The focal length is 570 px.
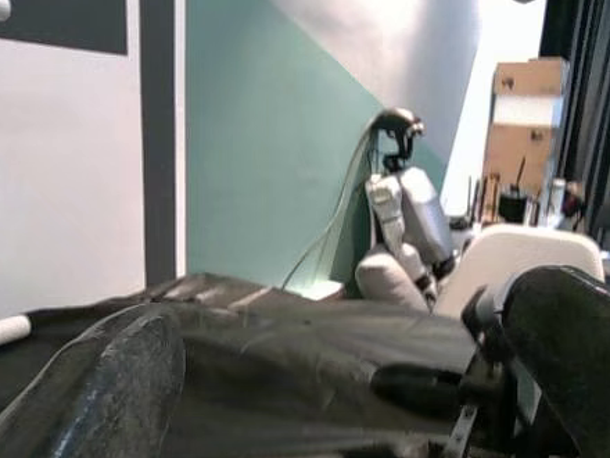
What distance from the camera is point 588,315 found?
83 mm

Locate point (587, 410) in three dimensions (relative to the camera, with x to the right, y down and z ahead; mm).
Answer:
(41, 26, 81)

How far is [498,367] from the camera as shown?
1.140ft

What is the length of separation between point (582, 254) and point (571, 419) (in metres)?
0.870

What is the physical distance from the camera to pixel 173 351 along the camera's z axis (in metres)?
0.096

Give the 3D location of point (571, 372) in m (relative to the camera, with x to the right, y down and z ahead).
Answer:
(0.041, 0.022, 0.085)

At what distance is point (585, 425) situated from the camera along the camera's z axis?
81 millimetres

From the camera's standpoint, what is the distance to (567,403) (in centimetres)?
8.6

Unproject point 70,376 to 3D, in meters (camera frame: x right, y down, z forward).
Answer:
(-0.030, 0.019, 0.070)

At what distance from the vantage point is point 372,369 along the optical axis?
525mm

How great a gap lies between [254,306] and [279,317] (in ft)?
0.160

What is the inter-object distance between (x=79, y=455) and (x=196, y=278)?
758mm

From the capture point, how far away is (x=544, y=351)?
9.3cm

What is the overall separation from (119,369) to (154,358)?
0.012 m

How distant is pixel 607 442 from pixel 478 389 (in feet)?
1.006

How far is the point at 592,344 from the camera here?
8.1 cm

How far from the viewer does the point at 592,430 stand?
7.9cm
